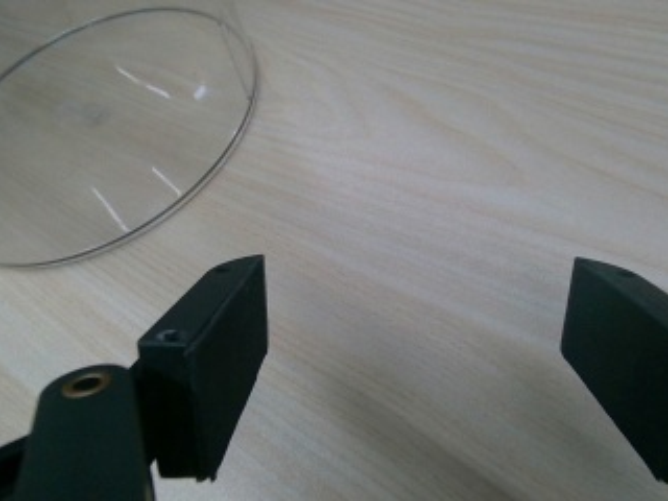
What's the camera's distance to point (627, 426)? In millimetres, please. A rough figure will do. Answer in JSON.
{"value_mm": 73}
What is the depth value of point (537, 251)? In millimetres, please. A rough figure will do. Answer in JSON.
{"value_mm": 129}
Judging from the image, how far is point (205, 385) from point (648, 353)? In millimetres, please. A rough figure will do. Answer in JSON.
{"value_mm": 69}
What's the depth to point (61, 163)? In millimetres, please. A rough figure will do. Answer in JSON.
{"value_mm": 193}
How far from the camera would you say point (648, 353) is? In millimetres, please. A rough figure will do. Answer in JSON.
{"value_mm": 68}
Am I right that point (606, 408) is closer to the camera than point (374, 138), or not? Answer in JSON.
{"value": true}
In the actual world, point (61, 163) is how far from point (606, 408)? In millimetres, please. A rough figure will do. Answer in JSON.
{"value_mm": 207}
